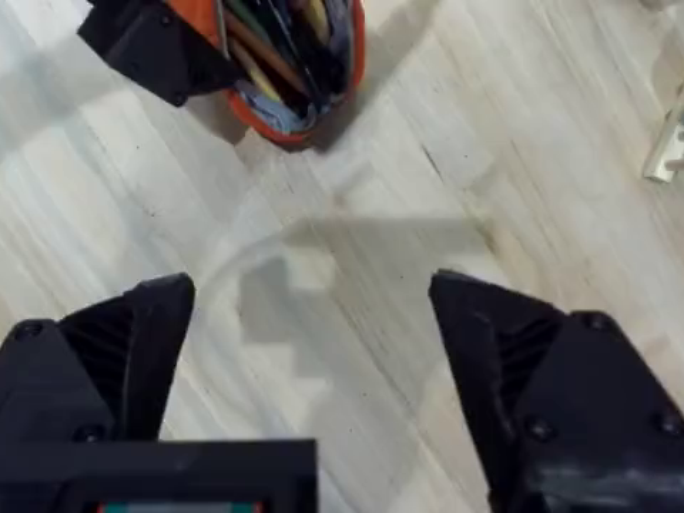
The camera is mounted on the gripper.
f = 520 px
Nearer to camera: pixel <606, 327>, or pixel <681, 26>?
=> pixel <606, 327>
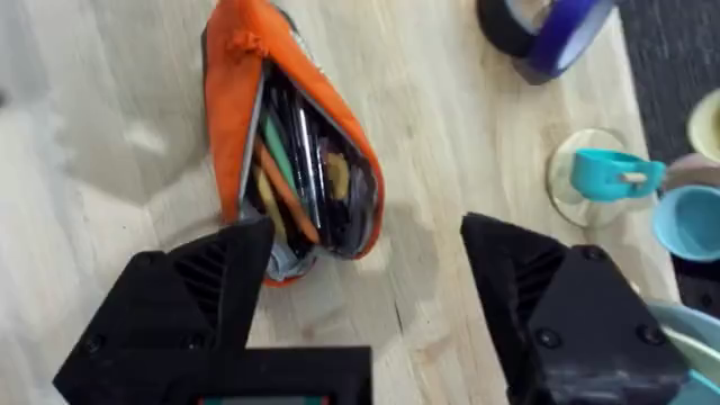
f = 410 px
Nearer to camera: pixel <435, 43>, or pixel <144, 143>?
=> pixel <144, 143>
